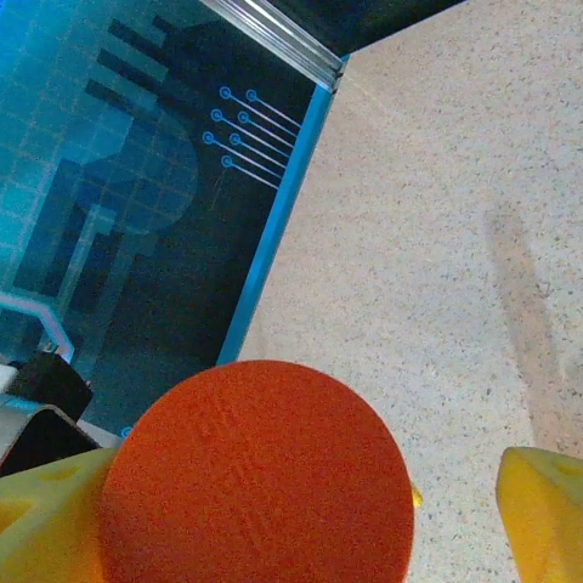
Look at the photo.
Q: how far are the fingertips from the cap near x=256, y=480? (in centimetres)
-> 1.8 centimetres
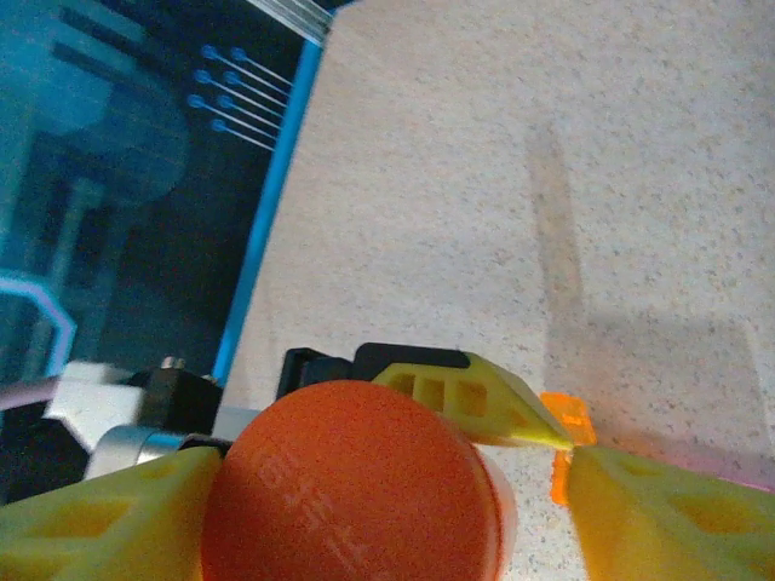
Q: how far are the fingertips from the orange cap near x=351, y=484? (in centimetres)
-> 1.7 centimetres
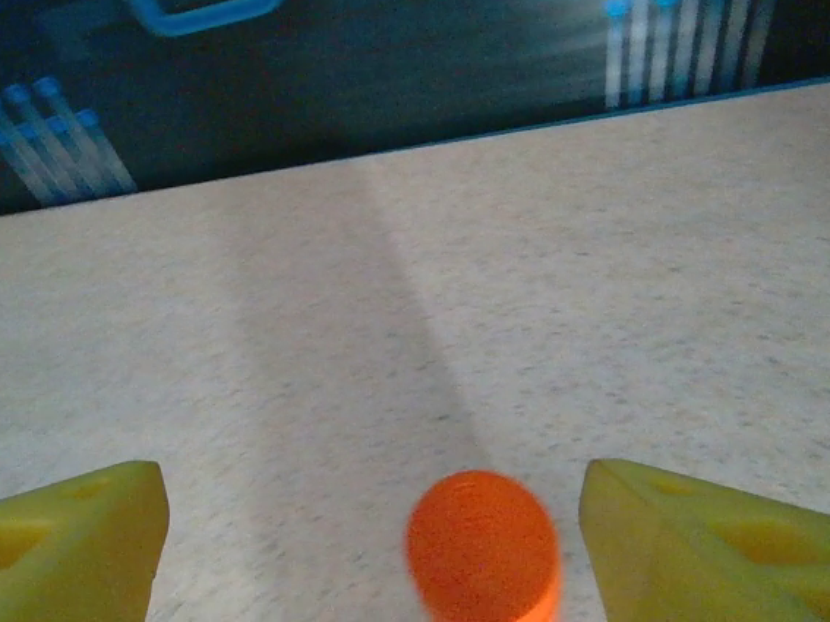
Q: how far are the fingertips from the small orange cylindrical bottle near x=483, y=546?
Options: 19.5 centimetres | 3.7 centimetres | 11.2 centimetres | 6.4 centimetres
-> 11.2 centimetres
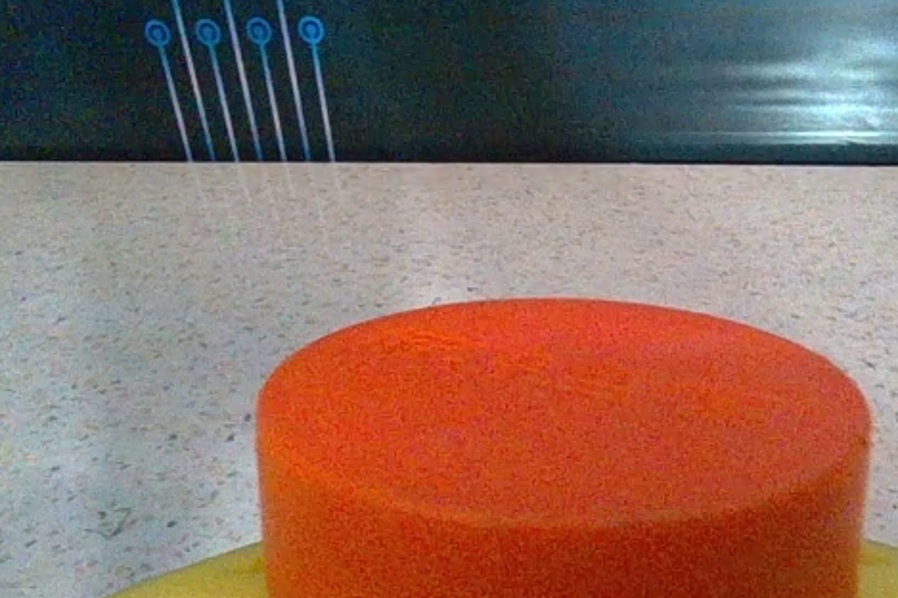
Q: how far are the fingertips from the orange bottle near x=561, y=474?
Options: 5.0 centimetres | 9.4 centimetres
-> 5.0 centimetres
